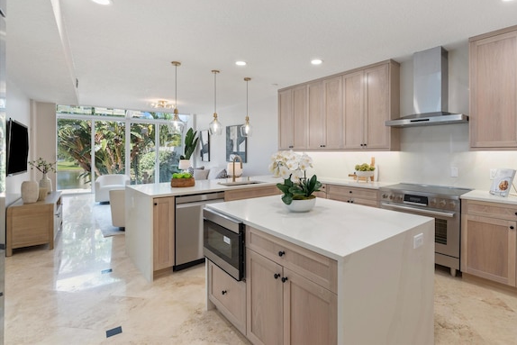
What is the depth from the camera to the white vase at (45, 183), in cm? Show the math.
Edge pixels: (47, 175), (47, 193)
True size across the view ≈ 29.4 cm
Apparent size = 193 - 175 = 18 px
Focal length ≈ 270 px
Distance from the camera = focal length · true size / apparent size = 270 · 29.4 / 18 = 441.0 cm
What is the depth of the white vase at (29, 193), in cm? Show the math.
Edge pixels: (30, 180), (30, 203)
True size across the view ≈ 31.5 cm
Apparent size = 203 - 180 = 23 px
Distance from the camera = focal length · true size / apparent size = 270 · 31.5 / 23 = 369.8 cm
